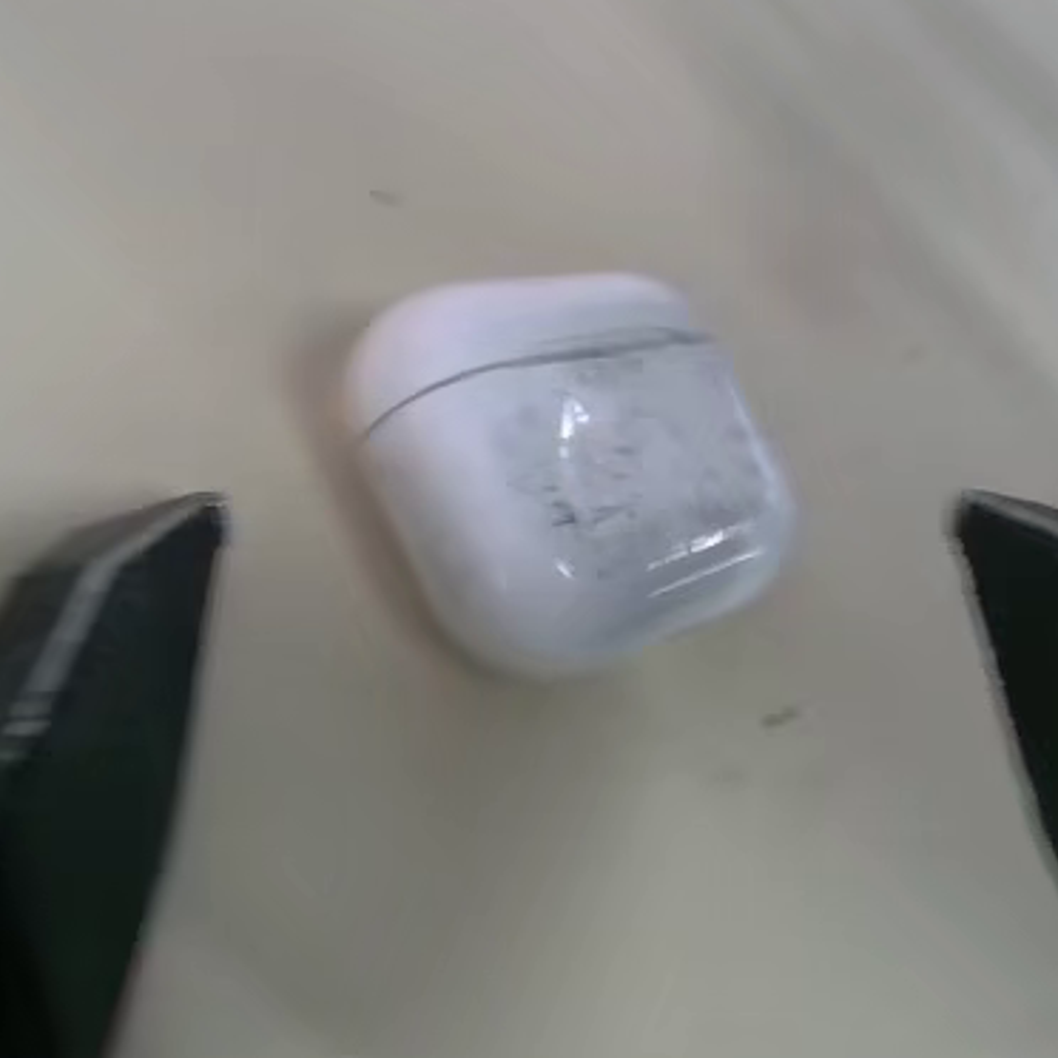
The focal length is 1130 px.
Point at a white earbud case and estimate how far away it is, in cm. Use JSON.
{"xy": [564, 470], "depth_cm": 11.4}
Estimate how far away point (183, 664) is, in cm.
8.9
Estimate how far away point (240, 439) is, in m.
0.112
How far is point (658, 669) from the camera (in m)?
0.127
